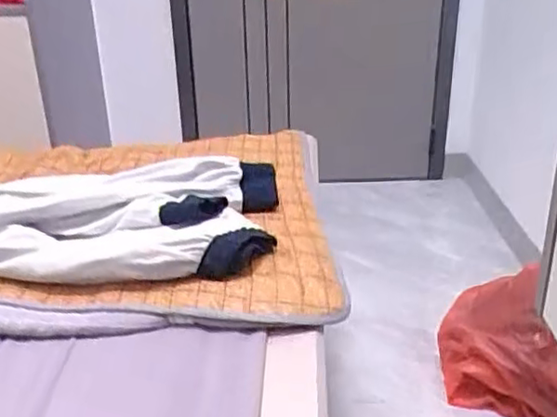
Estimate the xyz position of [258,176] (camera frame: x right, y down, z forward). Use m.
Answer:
(-0.030, -0.048, 0.978)

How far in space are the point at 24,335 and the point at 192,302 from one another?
0.19m

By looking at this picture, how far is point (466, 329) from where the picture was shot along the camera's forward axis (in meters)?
1.33

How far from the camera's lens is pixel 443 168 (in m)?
2.45

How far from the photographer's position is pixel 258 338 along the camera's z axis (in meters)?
0.74

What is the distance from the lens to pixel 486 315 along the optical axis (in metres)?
1.38

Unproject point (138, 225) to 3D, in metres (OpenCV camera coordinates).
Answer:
(-0.180, 0.021, 0.831)

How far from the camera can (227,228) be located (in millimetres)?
824

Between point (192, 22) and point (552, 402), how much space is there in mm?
1359

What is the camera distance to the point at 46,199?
0.86m

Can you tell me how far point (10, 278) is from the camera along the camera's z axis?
31.35 inches

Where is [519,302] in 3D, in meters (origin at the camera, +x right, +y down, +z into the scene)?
(0.499, 0.195, 1.335)

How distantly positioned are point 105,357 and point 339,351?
0.88 metres

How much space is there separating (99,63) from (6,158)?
3.169 feet

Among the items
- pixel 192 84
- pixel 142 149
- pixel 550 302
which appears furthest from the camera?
pixel 192 84

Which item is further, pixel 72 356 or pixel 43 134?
pixel 43 134

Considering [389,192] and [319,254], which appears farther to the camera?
[389,192]

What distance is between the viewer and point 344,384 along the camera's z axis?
143.7cm

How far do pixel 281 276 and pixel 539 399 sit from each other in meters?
0.73

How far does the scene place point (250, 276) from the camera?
31.24 inches

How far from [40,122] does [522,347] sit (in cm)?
118.7

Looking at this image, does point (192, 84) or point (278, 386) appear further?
point (192, 84)

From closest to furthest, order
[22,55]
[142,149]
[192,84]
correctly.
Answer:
[142,149], [22,55], [192,84]
